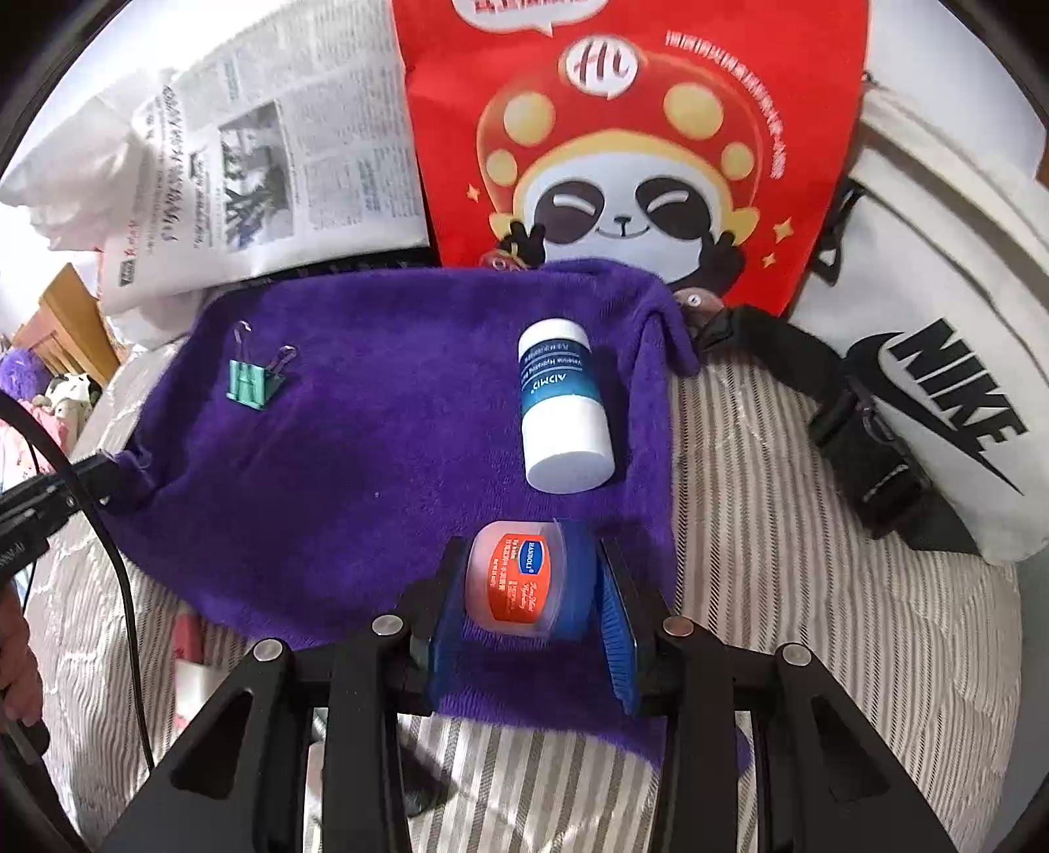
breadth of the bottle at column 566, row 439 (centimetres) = 3.3
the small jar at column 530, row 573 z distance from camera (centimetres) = 10.4
